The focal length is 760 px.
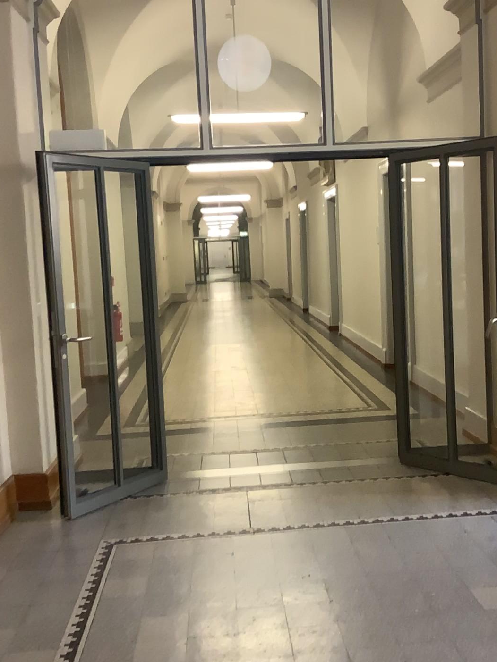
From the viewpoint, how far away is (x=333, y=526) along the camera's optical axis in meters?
4.06

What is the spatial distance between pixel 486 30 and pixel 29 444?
12.8 ft

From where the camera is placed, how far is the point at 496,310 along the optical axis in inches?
174

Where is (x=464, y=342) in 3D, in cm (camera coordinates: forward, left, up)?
(469, -136, -7)

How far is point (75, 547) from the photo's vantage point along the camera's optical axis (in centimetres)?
398

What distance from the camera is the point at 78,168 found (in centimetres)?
450

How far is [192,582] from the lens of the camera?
3484 mm

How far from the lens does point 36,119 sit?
4609mm

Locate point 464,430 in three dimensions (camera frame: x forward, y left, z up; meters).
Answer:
(4.78, -1.38, -0.63)

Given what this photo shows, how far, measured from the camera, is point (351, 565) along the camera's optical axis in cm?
356

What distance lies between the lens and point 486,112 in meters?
4.76

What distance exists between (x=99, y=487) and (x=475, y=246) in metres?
2.75

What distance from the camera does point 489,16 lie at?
470cm

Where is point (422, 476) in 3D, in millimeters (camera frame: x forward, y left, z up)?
(4739, -1092, -914)

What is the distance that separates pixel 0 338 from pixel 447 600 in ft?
9.24
